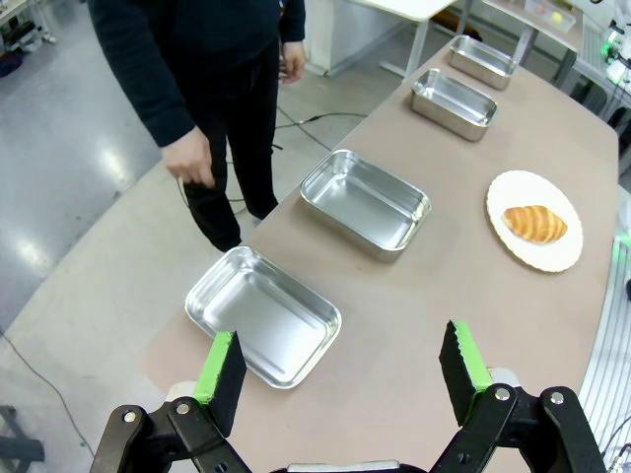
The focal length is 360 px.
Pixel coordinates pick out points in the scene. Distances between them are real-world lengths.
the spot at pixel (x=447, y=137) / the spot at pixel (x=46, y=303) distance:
180 centimetres
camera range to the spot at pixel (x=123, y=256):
152 centimetres
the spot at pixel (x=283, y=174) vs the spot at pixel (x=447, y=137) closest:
the spot at pixel (x=447, y=137)
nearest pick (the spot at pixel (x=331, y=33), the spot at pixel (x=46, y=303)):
the spot at pixel (x=46, y=303)
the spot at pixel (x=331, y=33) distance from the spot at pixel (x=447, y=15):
139 centimetres
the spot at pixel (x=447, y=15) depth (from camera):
247 centimetres
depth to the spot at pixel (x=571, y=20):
123 centimetres
